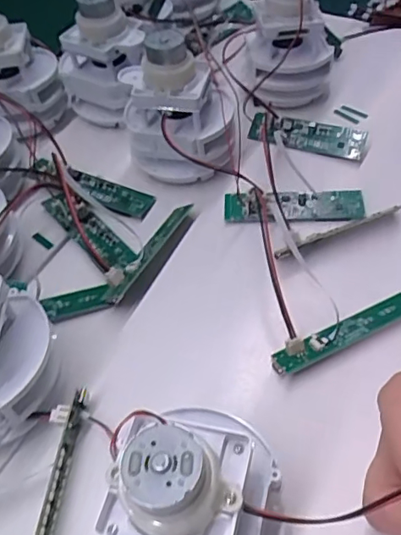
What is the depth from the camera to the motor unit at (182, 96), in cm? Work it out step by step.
Opposite edges: (174, 28), (174, 184)
Real size across the view: about 9.7 cm
Size in pixels = 184 - 28 = 156 px
Focal length: about 520 px
Depth = focal length * real size / size in pixels = 520 * 9.7 / 156 = 32.3 cm
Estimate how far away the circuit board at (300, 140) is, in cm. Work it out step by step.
Opposite edges: (250, 125), (367, 148)
Real size across the view: about 8.3 cm
Size in pixels = sqrt((367 - 250)^2 + (148 - 125)^2) = 119 px
Depth = focal length * real size / size in pixels = 520 * 8.3 / 119 = 36.3 cm
